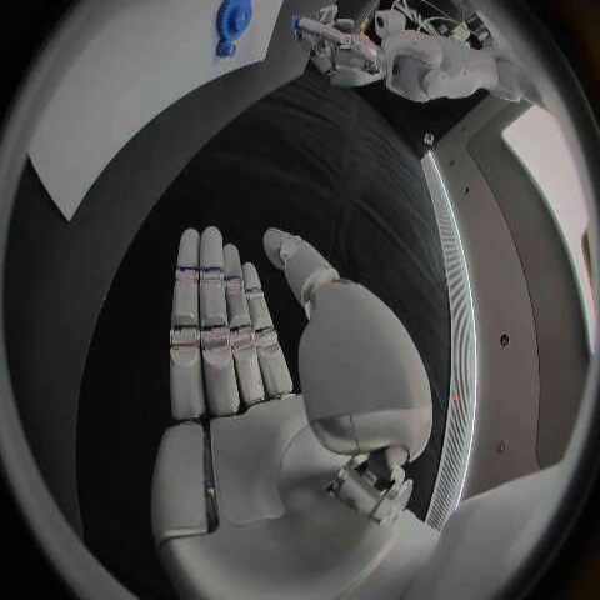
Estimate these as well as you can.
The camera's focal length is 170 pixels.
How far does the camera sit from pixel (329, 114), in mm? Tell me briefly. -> From where the picture was taken, pixel (329, 114) is about 1093 millimeters away.
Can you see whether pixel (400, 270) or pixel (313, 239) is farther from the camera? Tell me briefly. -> In this photo, of pixel (400, 270) and pixel (313, 239), the more distant one is pixel (400, 270).
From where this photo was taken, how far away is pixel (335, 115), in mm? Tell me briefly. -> Measured from the camera, pixel (335, 115) is 1119 millimeters away.
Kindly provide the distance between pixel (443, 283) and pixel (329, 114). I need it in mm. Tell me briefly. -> As the crow flies, pixel (443, 283) to pixel (329, 114) is 1663 millimeters.
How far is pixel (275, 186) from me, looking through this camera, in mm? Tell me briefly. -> Looking through the camera, pixel (275, 186) is about 779 millimeters away.
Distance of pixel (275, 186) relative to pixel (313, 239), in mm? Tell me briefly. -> The direct distance between pixel (313, 239) and pixel (275, 186) works out to 290 millimeters.
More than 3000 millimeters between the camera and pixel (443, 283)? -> no
